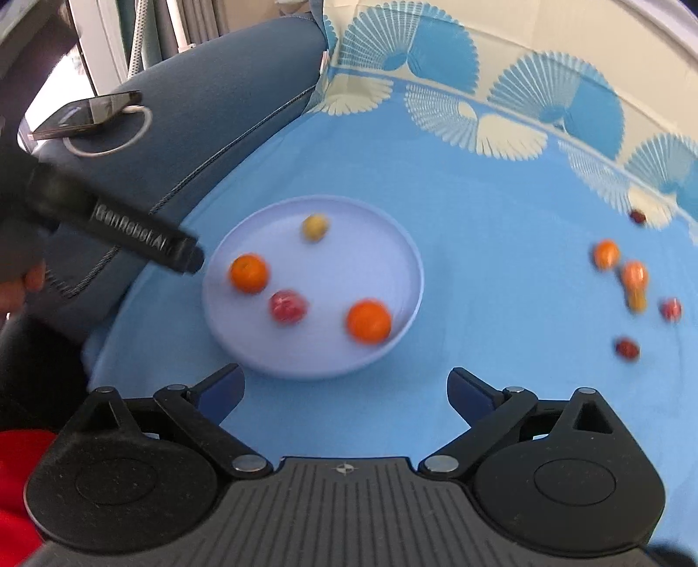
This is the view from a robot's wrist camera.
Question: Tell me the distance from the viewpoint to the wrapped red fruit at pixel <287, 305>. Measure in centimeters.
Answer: About 26.9 cm.

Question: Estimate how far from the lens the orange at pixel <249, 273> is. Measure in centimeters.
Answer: It's roughly 28.4 cm from the lens.

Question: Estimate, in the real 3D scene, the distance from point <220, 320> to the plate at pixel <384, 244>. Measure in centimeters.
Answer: Close to 17.2 cm.

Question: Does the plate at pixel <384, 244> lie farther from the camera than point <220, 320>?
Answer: yes

